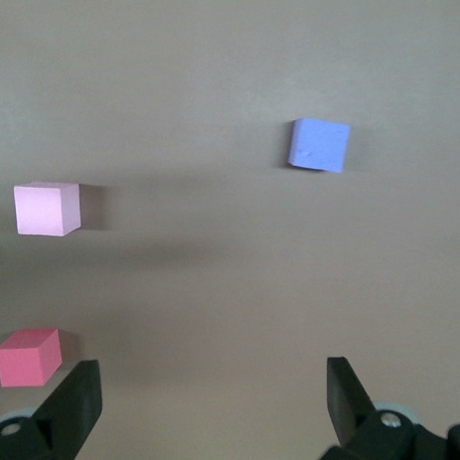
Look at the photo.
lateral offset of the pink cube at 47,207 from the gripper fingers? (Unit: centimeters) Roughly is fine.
Left: 23 centimeters.

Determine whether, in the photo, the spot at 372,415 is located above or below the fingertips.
Below.

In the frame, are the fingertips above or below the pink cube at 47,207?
Below.

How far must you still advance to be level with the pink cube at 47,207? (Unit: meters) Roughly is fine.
0.33 meters.

